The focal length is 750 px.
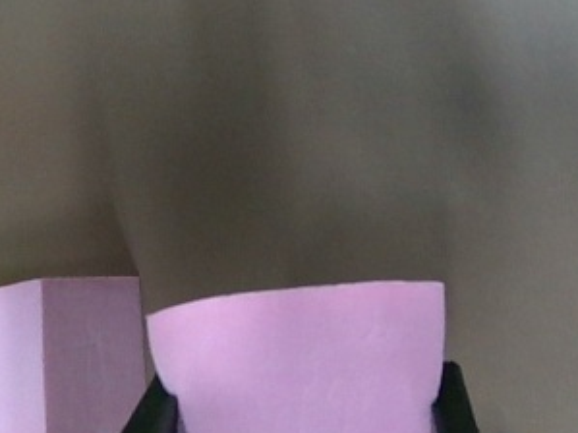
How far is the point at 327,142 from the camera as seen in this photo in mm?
305

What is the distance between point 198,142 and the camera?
331 mm

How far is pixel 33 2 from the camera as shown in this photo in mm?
381

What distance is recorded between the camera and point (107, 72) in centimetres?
35.6

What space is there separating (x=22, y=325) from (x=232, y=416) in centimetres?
15.9

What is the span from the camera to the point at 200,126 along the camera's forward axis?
0.332m

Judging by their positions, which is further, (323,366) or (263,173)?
(263,173)

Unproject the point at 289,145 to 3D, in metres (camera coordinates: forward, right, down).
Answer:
(0.312, 0.000, -0.030)

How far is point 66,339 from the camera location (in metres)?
0.288

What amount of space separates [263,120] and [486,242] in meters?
0.107

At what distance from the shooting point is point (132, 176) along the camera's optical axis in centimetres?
34.4

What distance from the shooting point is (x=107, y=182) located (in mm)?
350

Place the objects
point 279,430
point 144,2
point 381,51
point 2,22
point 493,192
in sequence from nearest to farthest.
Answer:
1. point 279,430
2. point 493,192
3. point 381,51
4. point 144,2
5. point 2,22

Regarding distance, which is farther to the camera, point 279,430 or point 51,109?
point 51,109

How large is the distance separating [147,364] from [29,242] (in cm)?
8.6

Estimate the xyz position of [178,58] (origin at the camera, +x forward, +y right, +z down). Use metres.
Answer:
(0.340, -0.050, -0.072)

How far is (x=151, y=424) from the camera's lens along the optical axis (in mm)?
140

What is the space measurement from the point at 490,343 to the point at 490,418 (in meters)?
0.026

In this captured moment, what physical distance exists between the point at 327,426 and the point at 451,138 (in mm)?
166

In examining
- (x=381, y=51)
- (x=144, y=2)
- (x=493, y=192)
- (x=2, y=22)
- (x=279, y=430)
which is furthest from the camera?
(x=2, y=22)

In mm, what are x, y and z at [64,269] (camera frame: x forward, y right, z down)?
(355, -101, 23)

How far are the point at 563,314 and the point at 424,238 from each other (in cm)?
5.7
